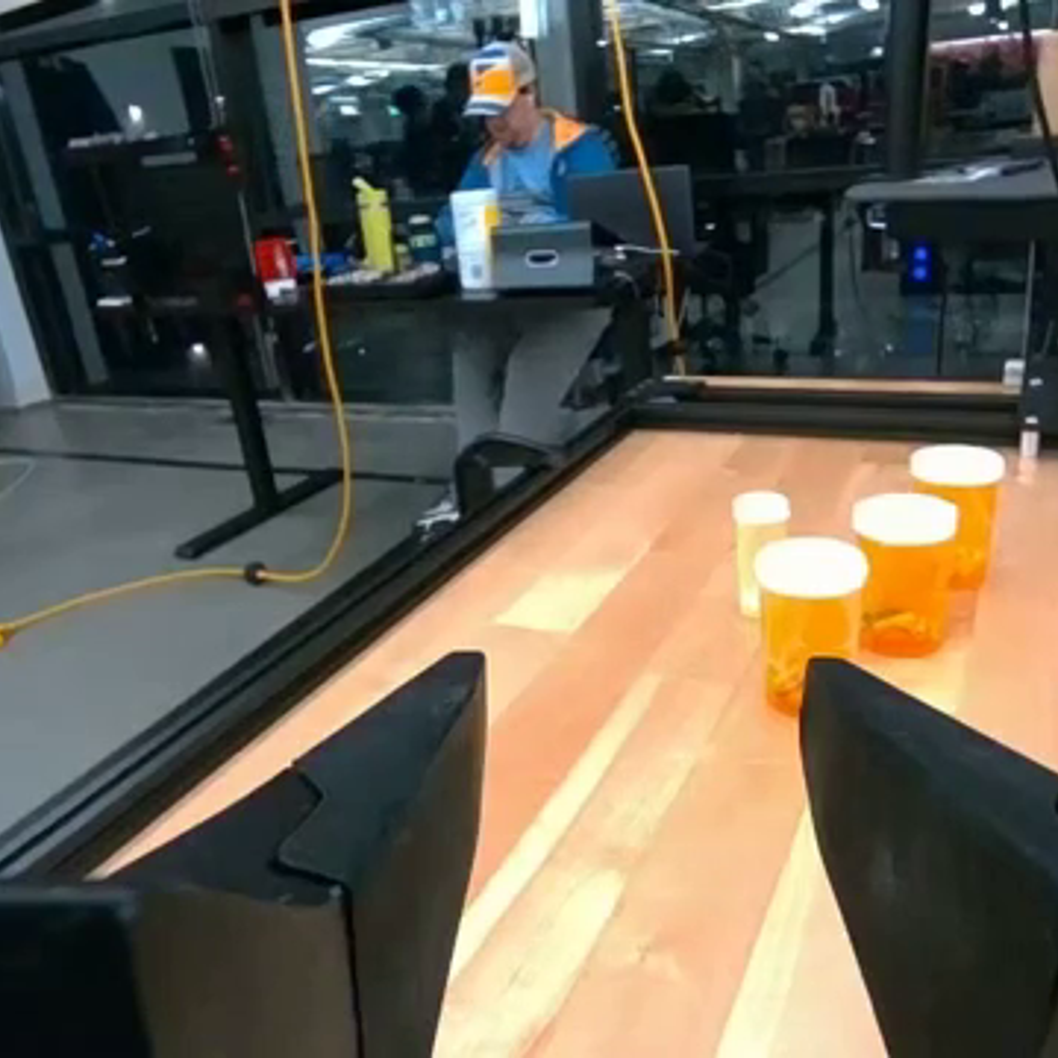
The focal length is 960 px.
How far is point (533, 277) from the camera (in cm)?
221.0
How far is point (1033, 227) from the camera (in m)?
0.954
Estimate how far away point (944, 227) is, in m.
1.035
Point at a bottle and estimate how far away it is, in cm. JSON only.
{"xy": [374, 216], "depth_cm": 239.5}
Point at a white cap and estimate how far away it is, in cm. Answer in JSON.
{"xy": [812, 568], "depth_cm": 38.9}
